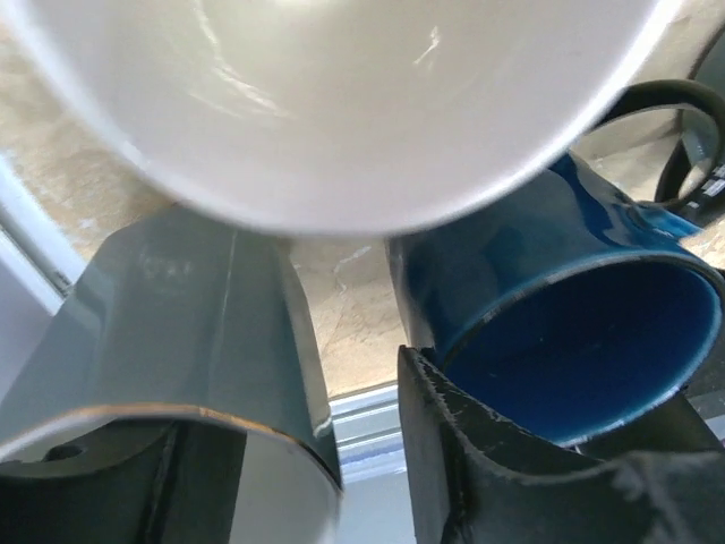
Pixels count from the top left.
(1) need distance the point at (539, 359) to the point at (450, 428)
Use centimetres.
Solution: It's about 11.0 cm.
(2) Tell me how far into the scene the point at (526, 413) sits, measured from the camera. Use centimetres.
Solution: Approximately 17.1 cm.
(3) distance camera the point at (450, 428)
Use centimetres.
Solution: Its depth is about 8.4 cm.
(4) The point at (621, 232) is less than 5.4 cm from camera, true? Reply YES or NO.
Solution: NO
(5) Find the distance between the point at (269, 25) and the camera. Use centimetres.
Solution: Its depth is about 13.6 cm.
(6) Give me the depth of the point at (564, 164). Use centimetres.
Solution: The point at (564, 164) sits about 16.2 cm away.
